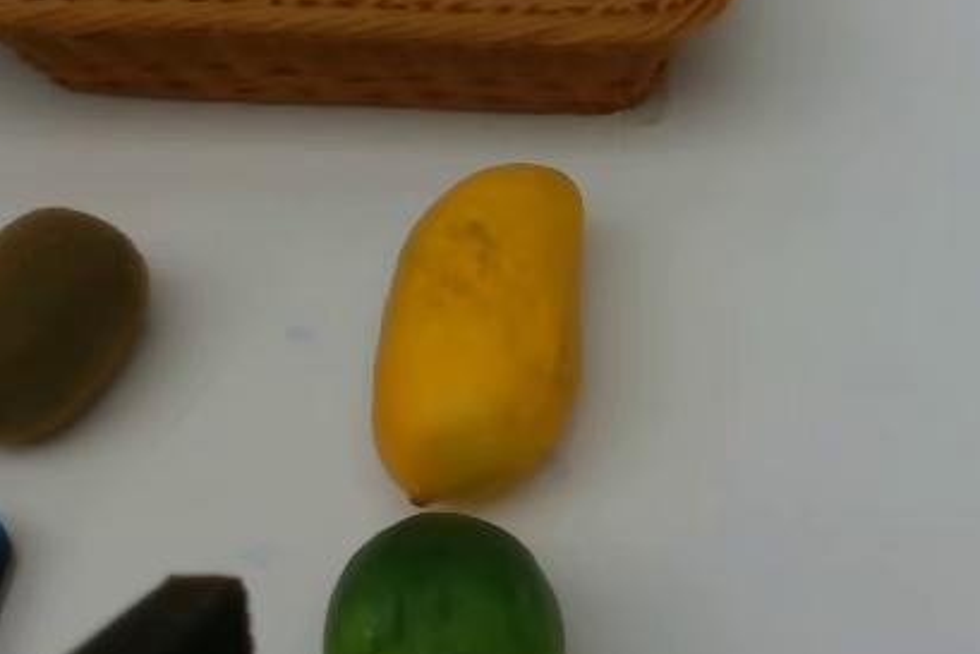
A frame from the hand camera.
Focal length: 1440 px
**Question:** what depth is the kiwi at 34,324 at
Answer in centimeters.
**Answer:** 42.8 centimeters

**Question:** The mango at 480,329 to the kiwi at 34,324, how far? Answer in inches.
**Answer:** 5.3 inches

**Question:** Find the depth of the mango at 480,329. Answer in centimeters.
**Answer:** 40.5 centimeters

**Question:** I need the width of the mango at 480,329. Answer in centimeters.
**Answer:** 5.8 centimeters

